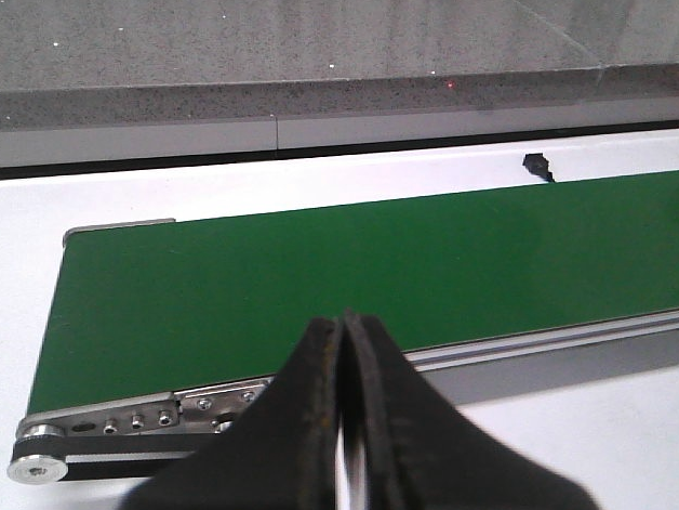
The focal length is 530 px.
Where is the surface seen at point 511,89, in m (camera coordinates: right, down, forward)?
(0.198, -0.190, 0.604)

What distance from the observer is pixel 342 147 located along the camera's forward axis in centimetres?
61.9

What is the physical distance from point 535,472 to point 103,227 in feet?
1.279

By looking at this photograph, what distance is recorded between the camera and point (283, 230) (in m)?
0.407

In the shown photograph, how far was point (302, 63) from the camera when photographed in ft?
1.850

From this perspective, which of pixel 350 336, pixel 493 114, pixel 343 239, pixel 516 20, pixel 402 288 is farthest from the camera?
pixel 516 20

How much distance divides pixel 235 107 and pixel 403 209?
0.229m

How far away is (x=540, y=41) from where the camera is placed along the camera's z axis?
2.065 feet

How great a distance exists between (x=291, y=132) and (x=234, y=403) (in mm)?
353

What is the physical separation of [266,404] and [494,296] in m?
0.309

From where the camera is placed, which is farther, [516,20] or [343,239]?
[516,20]

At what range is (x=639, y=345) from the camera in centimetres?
42.2

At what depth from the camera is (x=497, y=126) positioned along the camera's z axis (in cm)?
65.1

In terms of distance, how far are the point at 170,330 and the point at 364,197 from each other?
278 millimetres

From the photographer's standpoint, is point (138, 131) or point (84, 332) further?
point (138, 131)

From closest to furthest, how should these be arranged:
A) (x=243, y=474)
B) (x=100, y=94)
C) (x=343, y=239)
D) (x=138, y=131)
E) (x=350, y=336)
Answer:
(x=243, y=474) < (x=350, y=336) < (x=343, y=239) < (x=100, y=94) < (x=138, y=131)

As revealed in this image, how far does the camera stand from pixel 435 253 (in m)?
0.395

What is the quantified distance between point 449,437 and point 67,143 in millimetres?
571

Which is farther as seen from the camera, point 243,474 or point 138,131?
point 138,131

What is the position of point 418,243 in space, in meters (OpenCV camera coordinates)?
(0.061, -0.009, 0.404)

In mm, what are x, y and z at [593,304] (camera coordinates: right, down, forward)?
(173, 34, 366)

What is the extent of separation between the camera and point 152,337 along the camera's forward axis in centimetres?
32.9

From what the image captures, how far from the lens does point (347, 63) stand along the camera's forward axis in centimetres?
56.8
